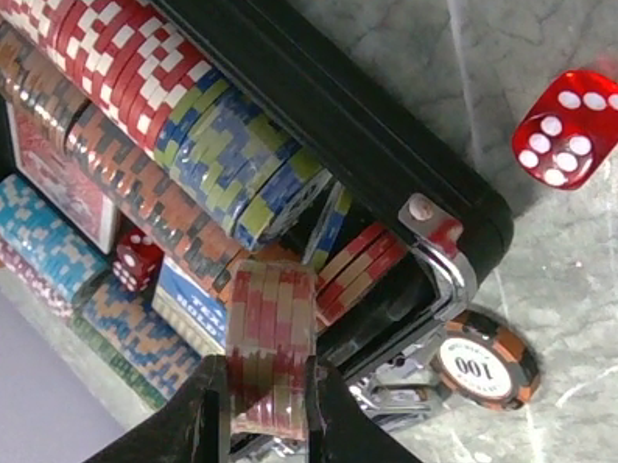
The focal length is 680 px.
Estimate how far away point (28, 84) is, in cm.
21.4
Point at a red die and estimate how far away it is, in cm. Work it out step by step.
Pixel: (575, 128)
Edge pixels: (534, 175), (611, 81)
Span in the image = sqrt((611 - 534)**2 + (175 - 81)**2) = 122 px
Physical span ~ 2.3 cm
Distance = focal length * physical span / span in the image = 680 * 2.3 / 122 = 12.8 cm
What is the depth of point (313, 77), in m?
0.161
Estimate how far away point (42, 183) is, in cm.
32.6
